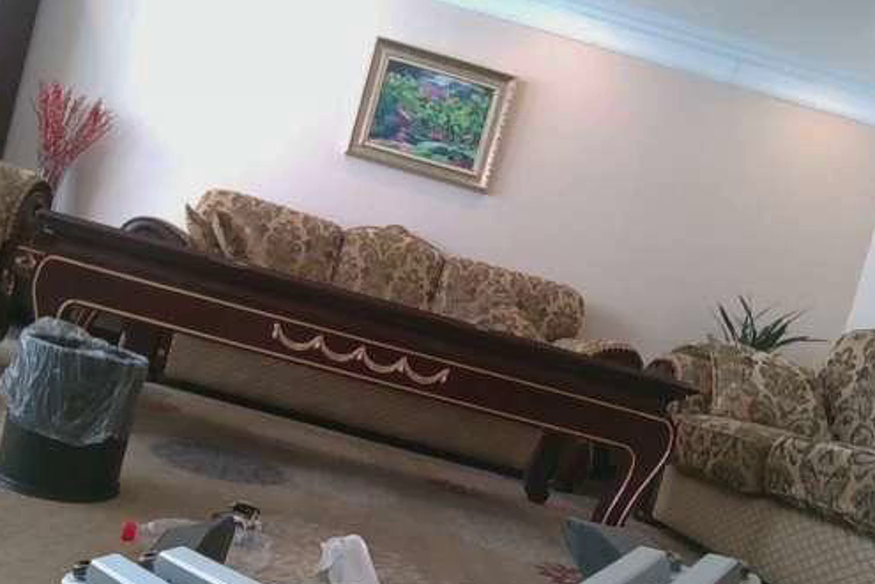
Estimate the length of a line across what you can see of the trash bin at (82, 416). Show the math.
Real size ≈ 21.7 cm
Opposite edges: (2, 397), (129, 428)
Size in pixels = √((129 − 2)² + (428 − 397)²) = 131 px
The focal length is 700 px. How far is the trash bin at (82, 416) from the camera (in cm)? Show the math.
Distance = focal length × real size ÷ size in pixels = 700 × 21.7 ÷ 131 = 116.0 cm
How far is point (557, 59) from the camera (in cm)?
373.0
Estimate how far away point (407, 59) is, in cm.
370.1
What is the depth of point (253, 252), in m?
3.035
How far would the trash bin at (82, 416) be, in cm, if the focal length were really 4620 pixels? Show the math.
Distance = focal length × real size ÷ size in pixels = 4620 × 21.7 ÷ 131 = 765.3 cm
